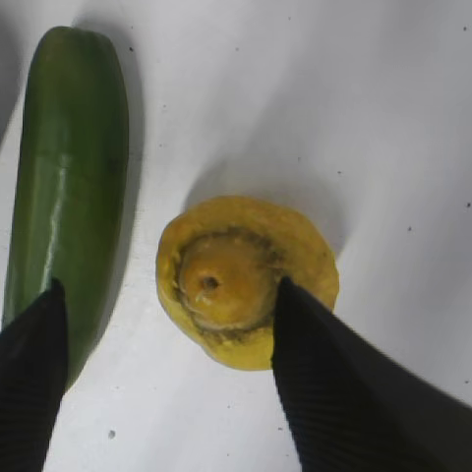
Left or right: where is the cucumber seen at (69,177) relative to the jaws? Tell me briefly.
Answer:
My answer: left.
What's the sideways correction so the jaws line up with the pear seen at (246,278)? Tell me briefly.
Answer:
23 mm to the right.
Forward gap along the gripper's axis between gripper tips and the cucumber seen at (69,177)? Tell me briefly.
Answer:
About 84 mm, forward only.
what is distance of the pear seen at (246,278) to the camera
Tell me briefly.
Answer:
142 mm or so.
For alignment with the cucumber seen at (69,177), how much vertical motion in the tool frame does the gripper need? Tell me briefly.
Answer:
About 8 mm up.
